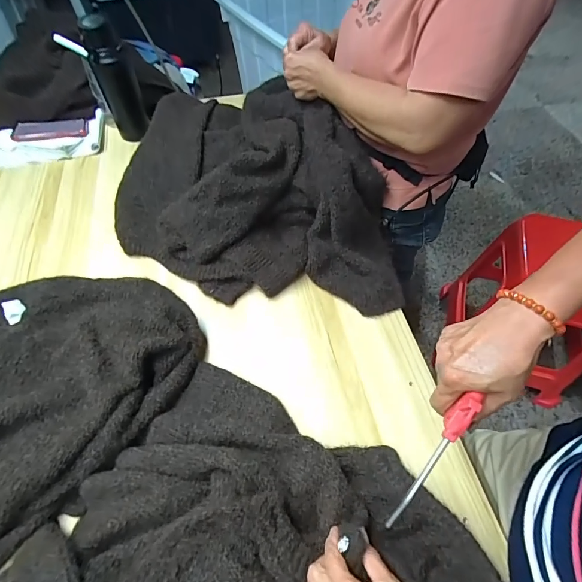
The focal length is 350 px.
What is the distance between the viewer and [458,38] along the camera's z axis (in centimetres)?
45.7

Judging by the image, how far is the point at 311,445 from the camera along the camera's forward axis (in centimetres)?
45.0

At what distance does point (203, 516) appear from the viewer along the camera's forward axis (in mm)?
366

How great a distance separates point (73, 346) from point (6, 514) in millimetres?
206

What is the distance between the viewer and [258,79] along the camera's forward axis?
1318mm

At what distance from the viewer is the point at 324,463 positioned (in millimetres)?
437

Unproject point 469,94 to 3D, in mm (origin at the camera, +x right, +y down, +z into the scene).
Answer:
(229, -252, 455)

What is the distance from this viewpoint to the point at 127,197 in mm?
703

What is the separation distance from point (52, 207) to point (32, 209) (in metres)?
0.04

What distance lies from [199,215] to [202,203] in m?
0.02

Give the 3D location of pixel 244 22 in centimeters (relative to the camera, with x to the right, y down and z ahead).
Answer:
(-14.6, -84.6, 111.6)

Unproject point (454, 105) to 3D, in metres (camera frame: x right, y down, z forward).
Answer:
(0.220, -0.250, 0.476)

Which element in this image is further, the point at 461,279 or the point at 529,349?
the point at 461,279

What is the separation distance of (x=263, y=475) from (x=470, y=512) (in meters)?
0.27

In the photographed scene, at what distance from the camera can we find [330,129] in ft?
2.02

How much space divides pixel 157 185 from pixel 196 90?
75.2 centimetres

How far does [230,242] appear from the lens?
2.047 ft

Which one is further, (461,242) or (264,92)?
(461,242)

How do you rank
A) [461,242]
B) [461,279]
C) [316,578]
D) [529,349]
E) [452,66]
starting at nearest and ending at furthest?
[529,349] → [316,578] → [452,66] → [461,279] → [461,242]

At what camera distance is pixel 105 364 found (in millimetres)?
500

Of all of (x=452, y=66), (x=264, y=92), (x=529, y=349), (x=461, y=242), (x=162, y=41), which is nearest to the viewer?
(x=529, y=349)

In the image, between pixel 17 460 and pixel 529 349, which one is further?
pixel 17 460

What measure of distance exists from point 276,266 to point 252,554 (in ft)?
1.33
